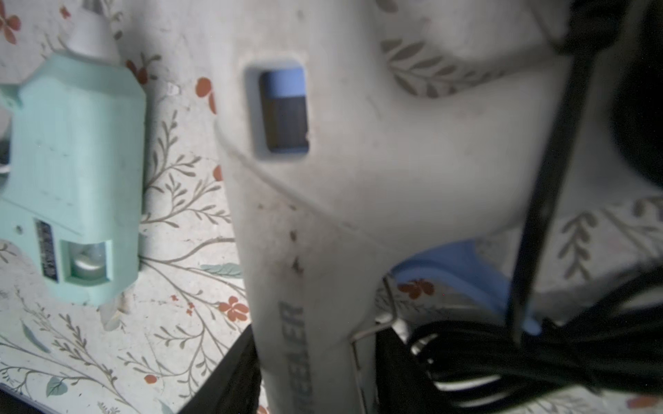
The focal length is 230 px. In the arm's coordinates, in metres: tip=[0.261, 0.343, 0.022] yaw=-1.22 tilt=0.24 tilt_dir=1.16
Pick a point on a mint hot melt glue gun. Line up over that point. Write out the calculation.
Mint hot melt glue gun: pixel (72, 174)
Where the gripper would land: (328, 311)
Gap right in the picture ≈ -0.086 m
Gap up in the picture ≈ 0.061 m
Picture right, in the arm's axes = (cos(yaw), sin(yaw)) = (cos(-1.22), sin(-1.22)) = (0.344, -0.939)
Picture up, in the arm's axes = (-sin(yaw), cos(yaw)) = (0.939, 0.344)
Move = gap right × picture right + gap up × picture up = -0.086 × (0.344, -0.939) + 0.061 × (0.939, 0.344) = (0.028, 0.102) m
Target = tip + move = (0.261, 0.343) + (0.028, 0.102) = (0.289, 0.445) m
Length of the move = √(0.028² + 0.102²) = 0.106 m
Lined up before moving (within 0.02 m)? 0.106 ≥ 0.02, so no
